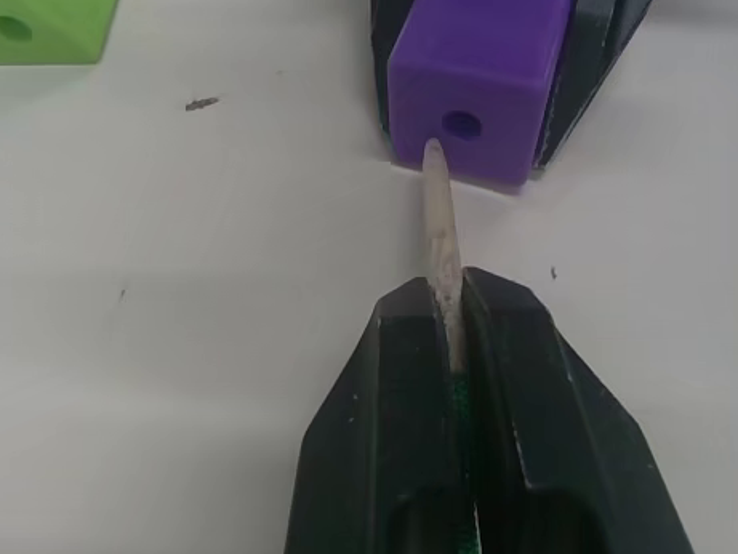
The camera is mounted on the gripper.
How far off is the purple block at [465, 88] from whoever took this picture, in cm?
The purple block at [465, 88] sits about 10.4 cm away.
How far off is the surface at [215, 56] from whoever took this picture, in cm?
The surface at [215, 56] sits about 14.0 cm away.
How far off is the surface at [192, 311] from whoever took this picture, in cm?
The surface at [192, 311] sits about 11.3 cm away.
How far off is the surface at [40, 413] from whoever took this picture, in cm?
The surface at [40, 413] sits about 10.6 cm away.
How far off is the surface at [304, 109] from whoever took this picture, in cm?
The surface at [304, 109] sits about 13.1 cm away.
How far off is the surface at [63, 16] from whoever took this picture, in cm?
The surface at [63, 16] sits about 13.2 cm away.
